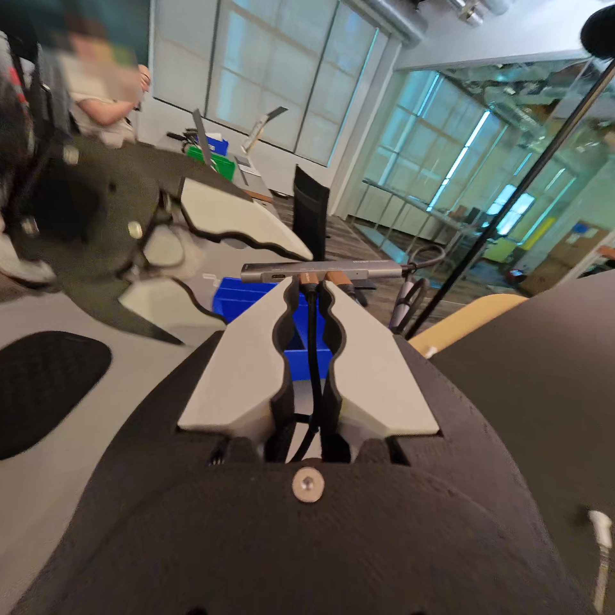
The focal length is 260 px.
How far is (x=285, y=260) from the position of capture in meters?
1.079

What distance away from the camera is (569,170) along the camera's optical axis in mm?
4312

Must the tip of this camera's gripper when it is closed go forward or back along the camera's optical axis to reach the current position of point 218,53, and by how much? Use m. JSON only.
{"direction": "forward", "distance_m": 3.521}

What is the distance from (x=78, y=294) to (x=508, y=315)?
444 mm

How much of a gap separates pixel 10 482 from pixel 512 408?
539 millimetres

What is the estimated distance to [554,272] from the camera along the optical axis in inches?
188.56

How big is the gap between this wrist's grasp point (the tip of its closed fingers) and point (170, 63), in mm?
5180

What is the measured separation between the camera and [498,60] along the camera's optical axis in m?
2.689

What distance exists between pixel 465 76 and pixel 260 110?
3194 mm

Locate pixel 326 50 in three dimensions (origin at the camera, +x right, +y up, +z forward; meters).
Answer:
(0.300, 3.975, 3.995)

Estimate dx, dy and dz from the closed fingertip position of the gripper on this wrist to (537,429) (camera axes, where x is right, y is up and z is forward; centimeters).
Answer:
(23.8, -14.1, 11.5)

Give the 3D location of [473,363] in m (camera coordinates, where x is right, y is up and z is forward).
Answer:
(0.208, -0.071, 0.324)

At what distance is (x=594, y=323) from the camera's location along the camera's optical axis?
0.319 m

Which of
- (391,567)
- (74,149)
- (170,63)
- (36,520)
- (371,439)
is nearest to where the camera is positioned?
(391,567)

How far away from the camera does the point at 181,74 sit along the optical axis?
12.085 ft

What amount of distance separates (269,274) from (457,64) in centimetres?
456.8

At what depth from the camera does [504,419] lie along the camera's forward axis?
280 mm

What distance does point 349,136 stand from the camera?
4793mm

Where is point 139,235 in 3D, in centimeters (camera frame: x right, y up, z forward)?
(-9.1, 3.9, 13.9)

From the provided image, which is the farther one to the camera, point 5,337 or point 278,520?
point 5,337

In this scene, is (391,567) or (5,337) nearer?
(391,567)

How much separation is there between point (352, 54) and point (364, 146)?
1289 millimetres

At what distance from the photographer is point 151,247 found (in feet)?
0.515

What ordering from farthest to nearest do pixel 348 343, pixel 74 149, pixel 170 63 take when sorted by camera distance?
pixel 170 63 → pixel 74 149 → pixel 348 343

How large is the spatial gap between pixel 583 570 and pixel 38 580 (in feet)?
1.157

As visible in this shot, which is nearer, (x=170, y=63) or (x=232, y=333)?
(x=232, y=333)

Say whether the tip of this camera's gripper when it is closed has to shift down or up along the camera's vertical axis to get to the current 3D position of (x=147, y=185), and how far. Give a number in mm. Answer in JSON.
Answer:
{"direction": "up", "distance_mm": 51}
